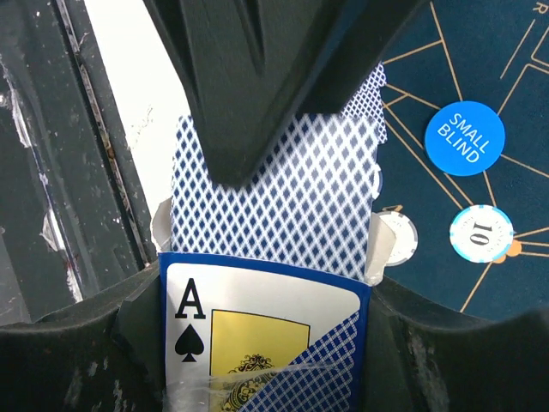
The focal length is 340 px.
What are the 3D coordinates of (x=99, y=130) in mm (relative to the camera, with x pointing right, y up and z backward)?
(-157, 69, -294)

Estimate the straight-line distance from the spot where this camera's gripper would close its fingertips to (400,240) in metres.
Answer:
0.131

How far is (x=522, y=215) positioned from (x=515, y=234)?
14mm

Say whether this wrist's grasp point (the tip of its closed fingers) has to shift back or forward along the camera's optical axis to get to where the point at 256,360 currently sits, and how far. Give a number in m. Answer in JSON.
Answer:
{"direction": "back", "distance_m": 0.046}

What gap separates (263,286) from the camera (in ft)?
0.327

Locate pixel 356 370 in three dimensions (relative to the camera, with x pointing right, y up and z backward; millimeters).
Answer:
(23, -47, -97)

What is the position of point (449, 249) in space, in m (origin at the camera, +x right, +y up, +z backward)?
(0.122, -0.029, -0.236)

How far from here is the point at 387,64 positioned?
0.236m

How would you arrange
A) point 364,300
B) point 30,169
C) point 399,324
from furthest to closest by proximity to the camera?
point 30,169
point 364,300
point 399,324

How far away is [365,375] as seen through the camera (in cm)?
9.4

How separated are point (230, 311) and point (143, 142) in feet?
0.726

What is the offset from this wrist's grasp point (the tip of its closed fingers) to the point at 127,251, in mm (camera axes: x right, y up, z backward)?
(-125, -18, -143)

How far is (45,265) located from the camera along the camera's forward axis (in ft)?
0.999

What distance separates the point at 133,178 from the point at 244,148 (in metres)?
0.233

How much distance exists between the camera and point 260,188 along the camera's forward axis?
0.098 metres

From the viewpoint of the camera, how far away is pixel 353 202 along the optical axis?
92 mm

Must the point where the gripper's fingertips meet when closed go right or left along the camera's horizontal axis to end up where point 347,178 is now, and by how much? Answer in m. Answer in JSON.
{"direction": "right", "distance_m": 0.025}

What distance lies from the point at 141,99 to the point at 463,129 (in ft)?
0.813

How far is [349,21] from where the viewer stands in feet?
0.223

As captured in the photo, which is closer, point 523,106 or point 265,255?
point 265,255

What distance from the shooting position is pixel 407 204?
239 mm

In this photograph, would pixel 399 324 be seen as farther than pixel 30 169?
No

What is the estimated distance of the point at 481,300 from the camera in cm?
23.4

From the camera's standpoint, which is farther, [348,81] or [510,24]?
[510,24]

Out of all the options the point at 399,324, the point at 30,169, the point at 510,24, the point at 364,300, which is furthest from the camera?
the point at 30,169

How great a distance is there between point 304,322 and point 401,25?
3.62 inches
